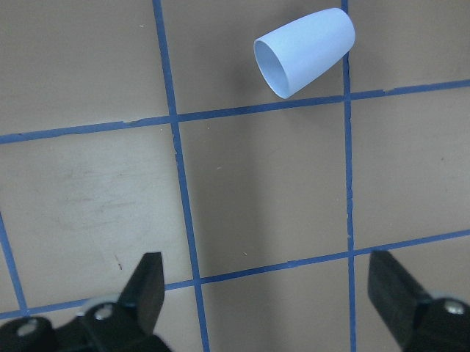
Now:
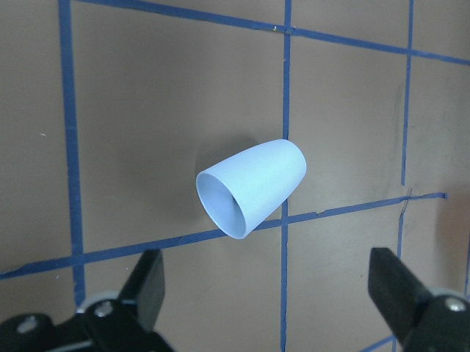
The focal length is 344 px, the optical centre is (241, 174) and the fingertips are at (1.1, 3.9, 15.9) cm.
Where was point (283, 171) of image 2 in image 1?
[327, 36]
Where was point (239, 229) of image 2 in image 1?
[284, 88]
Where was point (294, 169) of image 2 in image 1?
[341, 36]
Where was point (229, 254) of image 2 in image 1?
[292, 125]
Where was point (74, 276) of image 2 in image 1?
[172, 130]
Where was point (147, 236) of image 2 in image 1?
[222, 104]
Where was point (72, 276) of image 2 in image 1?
[171, 130]
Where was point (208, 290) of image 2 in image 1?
[273, 152]
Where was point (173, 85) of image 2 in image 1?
out of view
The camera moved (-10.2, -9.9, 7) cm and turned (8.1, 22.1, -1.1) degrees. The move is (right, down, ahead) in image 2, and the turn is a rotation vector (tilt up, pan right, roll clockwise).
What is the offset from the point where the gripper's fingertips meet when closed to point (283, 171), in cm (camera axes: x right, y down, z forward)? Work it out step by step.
In image 1: (327, 36)
Lens distortion: small
Corrected for the turn = (327, 36) rotated by (-8.1, -22.1, 1.1) degrees = (193, 93)
Disparity in x = 193 - 283 = -90 px
Pixels from centre = 193 - 241 = -48 px
Depth = (focal length * move right - pixels from centre * move ahead) / disparity = (344 * (-10.2) - (-48) * 7) / (-90) = (-3508.8 - (-336)) / (-90) = -3172.8 / (-90) = 35.3 cm
Right of the camera = (x - centre x) * depth / focal length = (283 - 241) * 35.3 / 344 = 4.3 cm
Down from the camera = (y - centre y) * depth / focal length = (171 - 174) * 35.3 / 344 = -0.3 cm
Offset = (right, down, depth) - fingertips = (4.3, -0.3, 35.3) - (1.1, 3.9, 15.9) = (3.2, -4.2, 19.4) cm
Between the fingers? no
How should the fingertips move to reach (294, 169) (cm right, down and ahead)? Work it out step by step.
In image 1: (341, 36)
Lens distortion: small
Corrected for the turn = (341, 36) rotated by (-8.1, -22.1, 1.1) degrees = (206, 94)
Disparity in x = 206 - 294 = -88 px
Pixels from centre = 206 - 241 = -35 px
Depth = (focal length * move right - pixels from centre * move ahead) / disparity = (344 * (-10.2) - (-35) * 7) / (-88) = (-3508.8 - (-245)) / (-88) = -3263.8 / (-88) = 37.1 cm
Right of the camera = (x - centre x) * depth / focal length = (294 - 241) * 37.1 / 344 = 5.7 cm
Down from the camera = (y - centre y) * depth / focal length = (169 - 174) * 37.1 / 344 = -0.5 cm
Offset = (right, down, depth) - fingertips = (5.7, -0.5, 37.1) - (1.1, 3.9, 15.9) = (4.6, -4.4, 21.2) cm
Between the fingers? no
